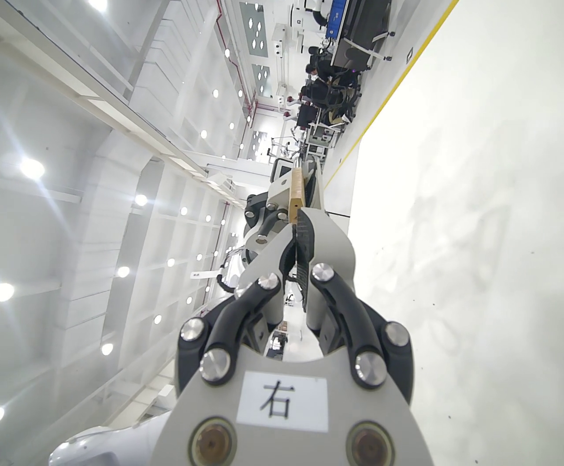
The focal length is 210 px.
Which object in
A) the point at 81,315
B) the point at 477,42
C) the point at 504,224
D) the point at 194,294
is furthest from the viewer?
the point at 194,294

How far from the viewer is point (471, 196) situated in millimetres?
205

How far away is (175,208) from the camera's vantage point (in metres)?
4.857

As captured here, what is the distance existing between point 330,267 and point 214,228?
686.5 centimetres

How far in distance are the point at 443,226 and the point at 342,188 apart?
12.152 feet

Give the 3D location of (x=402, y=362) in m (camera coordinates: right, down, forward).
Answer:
(0.037, 0.043, 0.061)

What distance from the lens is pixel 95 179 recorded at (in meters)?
2.944

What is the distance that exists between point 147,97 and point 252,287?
14.338ft

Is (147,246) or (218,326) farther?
(147,246)

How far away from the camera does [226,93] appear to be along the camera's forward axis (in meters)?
5.617

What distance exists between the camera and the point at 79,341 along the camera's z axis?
309.4 centimetres

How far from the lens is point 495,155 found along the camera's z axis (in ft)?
0.593

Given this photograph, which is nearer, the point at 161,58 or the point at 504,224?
the point at 504,224

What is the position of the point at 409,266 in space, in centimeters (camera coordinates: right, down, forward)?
(18.3, 6.5, 29.3)

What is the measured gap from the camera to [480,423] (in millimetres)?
144

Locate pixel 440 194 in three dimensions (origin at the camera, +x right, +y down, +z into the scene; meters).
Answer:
(0.197, -0.033, 0.252)

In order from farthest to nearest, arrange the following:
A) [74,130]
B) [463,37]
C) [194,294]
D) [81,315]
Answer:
[194,294]
[81,315]
[74,130]
[463,37]

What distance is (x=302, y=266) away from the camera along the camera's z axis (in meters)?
0.103

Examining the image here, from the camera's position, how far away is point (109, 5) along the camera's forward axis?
249.7cm

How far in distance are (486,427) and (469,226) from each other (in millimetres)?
172

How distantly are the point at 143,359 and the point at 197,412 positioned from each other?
6.346m

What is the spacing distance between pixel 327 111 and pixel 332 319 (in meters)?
5.094

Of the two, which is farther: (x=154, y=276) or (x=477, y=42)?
(x=154, y=276)
